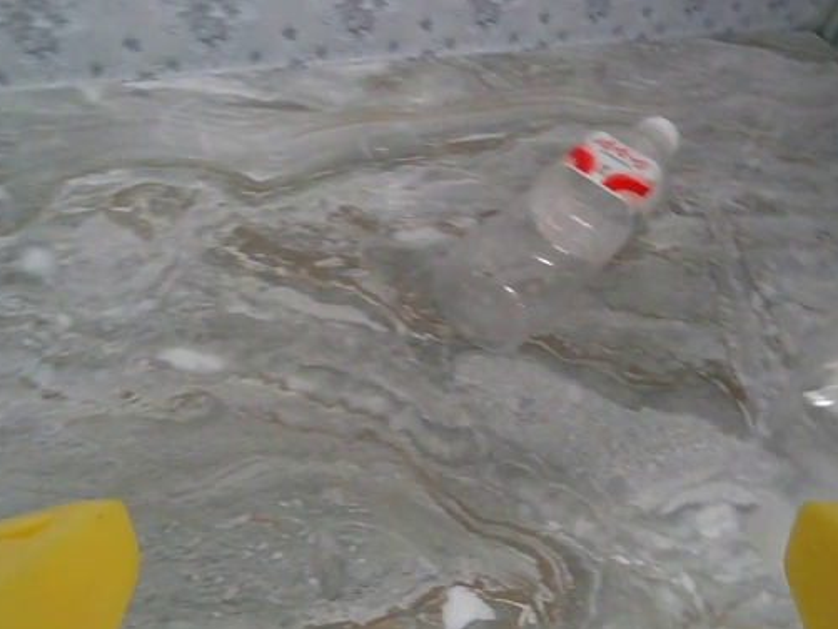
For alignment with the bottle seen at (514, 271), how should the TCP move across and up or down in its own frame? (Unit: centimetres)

right: 3.3 centimetres / down: 8.0 centimetres

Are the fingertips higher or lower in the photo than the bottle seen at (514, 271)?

lower

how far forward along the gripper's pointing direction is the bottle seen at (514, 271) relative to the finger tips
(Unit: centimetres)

27.9 centimetres

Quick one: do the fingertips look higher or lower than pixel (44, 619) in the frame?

higher

